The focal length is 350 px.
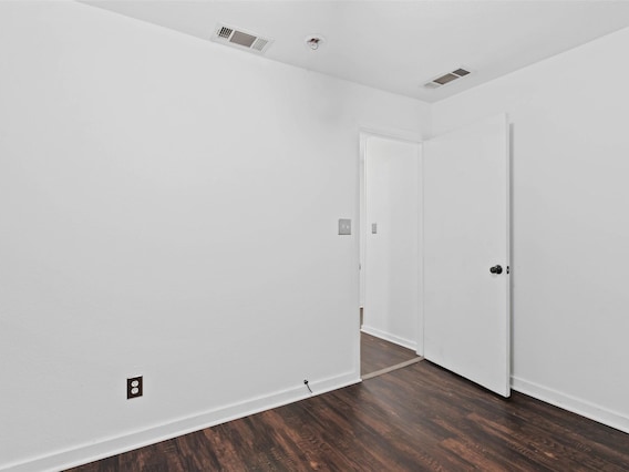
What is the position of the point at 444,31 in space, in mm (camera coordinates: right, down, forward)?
(803, -1266, 2211)

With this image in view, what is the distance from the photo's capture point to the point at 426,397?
2.66 metres

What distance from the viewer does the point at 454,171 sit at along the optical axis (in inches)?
122

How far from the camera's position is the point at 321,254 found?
8.98ft

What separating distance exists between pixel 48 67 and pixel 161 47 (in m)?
0.61

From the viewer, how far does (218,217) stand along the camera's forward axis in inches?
91.1

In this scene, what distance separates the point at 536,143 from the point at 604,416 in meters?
1.90

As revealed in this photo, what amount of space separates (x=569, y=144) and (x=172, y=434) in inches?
128

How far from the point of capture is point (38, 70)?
1781 mm

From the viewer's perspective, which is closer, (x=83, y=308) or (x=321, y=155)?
(x=83, y=308)

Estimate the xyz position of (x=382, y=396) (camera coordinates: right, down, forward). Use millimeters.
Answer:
(510, 1206, 2674)

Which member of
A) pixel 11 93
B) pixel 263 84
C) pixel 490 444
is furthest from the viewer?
pixel 263 84

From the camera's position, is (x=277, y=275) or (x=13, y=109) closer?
(x=13, y=109)

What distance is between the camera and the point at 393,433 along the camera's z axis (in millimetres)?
2177

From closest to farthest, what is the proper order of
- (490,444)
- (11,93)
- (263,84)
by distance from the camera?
(11,93) → (490,444) → (263,84)

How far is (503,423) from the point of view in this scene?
2294 millimetres

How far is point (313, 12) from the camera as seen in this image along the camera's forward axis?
6.51 feet

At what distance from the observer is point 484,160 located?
2.82 m

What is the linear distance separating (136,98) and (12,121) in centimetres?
62

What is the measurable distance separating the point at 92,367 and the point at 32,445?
1.44ft

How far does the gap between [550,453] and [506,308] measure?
3.10 ft

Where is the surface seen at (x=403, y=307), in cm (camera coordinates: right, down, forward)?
(95, 77, 382)
